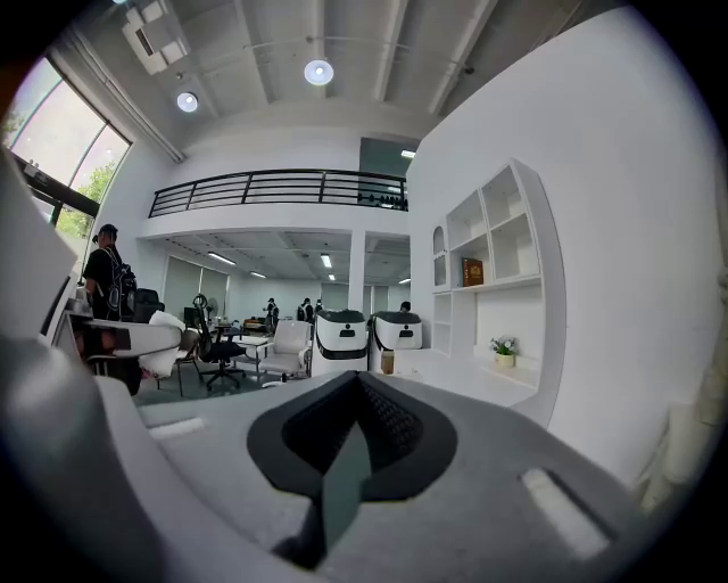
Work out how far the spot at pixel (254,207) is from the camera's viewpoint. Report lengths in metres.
About 2.54 m.
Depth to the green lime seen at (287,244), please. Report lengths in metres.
No green lime visible.
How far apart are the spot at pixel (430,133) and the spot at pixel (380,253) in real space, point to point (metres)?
About 2.76 m.
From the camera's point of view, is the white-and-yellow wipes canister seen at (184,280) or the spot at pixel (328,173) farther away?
Not in view.
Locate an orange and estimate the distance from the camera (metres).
Not in view.
